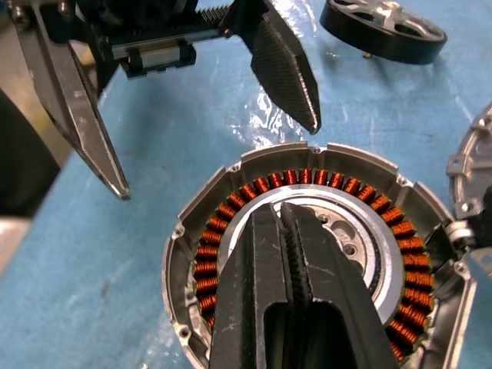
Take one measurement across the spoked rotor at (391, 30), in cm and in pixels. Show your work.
Physical size ≈ 8.2 cm
Endpoints: (322, 12), (443, 44)
Size in pixels = √((443 - 322)² + (44 - 12)²) = 125 px
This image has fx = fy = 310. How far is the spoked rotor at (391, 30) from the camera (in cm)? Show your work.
Depth = focal length × physical size / size in pixels = 310 × 8.2 / 125 = 20.3 cm
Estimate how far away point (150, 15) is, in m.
0.133
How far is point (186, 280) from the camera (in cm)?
10.5
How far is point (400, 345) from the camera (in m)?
0.088
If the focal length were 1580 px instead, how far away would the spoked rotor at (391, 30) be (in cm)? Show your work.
Depth = focal length × physical size / size in pixels = 1580 × 8.2 / 125 = 103.6 cm
